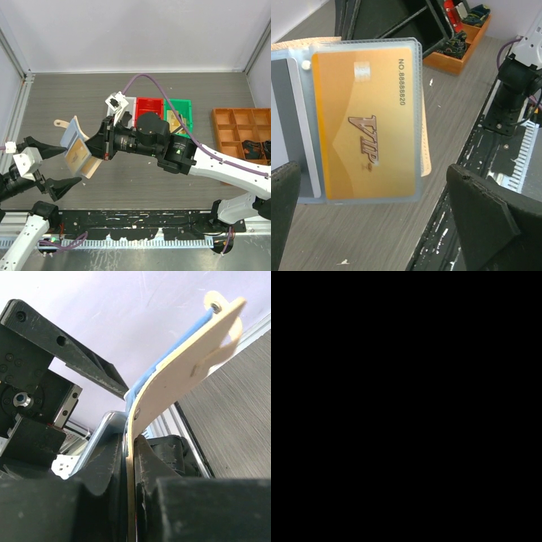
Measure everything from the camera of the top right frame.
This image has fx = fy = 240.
<question>Current distance from fingertips to the gold VIP card at (x=366, y=121)? Round it. Don't use digits.</question>
<answer>Three centimetres</answer>
